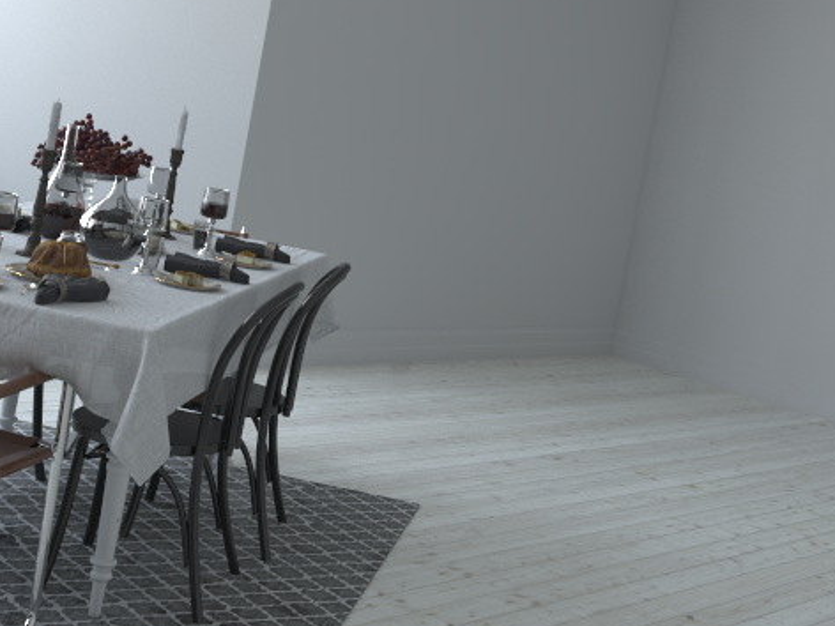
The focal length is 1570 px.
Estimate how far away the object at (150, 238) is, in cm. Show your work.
Edges: (154, 194), (150, 273)
True size ≈ 22.1 cm
Apparent size = √((154 − 150)² + (273 − 194)²) = 79 px
Depth = focal length × true size ÷ apparent size = 1570 × 22.1 ÷ 79 = 439.2 cm
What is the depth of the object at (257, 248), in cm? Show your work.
Edges: (216, 241), (289, 255)
True size ≈ 24.8 cm
Apparent size = √((289 − 216)² + (255 − 241)²) = 74 px
Depth = focal length × true size ÷ apparent size = 1570 × 24.8 ÷ 74 = 526.2 cm
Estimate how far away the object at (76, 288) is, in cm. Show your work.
Edges: (36, 289), (109, 289)
True size ≈ 17.6 cm
Apparent size = 109 − 36 = 73 px
Depth = focal length × true size ÷ apparent size = 1570 × 17.6 ÷ 73 = 378.5 cm
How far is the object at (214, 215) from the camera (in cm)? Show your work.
Edges: (216, 187), (210, 254)
True size ≈ 21.3 cm
Apparent size = √((216 − 210)² + (254 − 187)²) = 67 px
Depth = focal length × true size ÷ apparent size = 1570 × 21.3 ÷ 67 = 499.1 cm
